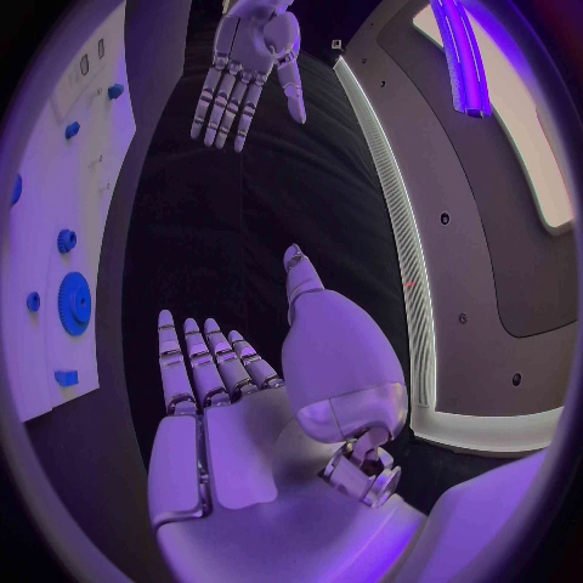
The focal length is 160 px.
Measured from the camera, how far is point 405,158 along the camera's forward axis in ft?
3.32
